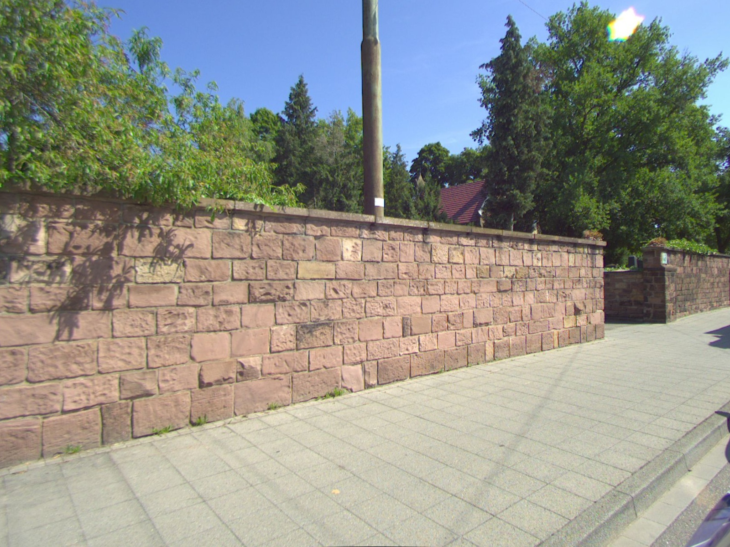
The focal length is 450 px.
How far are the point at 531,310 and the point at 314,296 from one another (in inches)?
168

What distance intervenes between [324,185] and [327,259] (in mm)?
20541

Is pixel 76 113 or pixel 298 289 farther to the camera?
pixel 298 289

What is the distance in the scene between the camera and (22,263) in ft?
10.8

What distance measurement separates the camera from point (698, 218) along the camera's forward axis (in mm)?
25969

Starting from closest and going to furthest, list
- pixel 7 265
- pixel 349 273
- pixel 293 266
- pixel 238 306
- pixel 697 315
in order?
pixel 7 265
pixel 238 306
pixel 293 266
pixel 349 273
pixel 697 315

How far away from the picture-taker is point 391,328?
216 inches

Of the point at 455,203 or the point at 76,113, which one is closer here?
the point at 76,113

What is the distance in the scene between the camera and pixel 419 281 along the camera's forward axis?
19.0 feet

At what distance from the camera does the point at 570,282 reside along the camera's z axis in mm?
8331

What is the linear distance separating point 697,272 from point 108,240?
16745 millimetres

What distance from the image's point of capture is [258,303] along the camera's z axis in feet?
14.5

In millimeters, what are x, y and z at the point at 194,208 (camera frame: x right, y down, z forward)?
(-1500, -550, 4021)

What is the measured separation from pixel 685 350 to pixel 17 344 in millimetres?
9358

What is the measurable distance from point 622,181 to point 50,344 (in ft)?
99.9

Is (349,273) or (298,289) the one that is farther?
(349,273)

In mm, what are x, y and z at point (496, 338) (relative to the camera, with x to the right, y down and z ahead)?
(1999, 943, 6813)

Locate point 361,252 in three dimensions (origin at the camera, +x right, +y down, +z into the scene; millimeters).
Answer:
(-34, -231, 5206)

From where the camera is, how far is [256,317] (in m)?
4.38

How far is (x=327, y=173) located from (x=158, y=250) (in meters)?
21.2

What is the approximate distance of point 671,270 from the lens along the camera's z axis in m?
12.4

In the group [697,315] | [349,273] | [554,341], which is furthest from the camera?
[697,315]

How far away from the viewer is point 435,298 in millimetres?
6008
